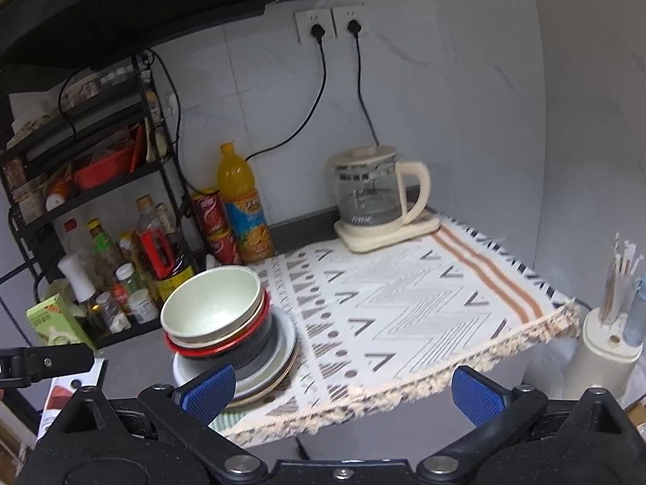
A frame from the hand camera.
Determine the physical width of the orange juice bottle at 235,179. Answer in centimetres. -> 8
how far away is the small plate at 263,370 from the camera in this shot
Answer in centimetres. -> 44
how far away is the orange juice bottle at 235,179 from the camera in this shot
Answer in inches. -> 26
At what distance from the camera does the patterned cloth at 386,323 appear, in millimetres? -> 537
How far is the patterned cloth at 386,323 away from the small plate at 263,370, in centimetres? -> 21
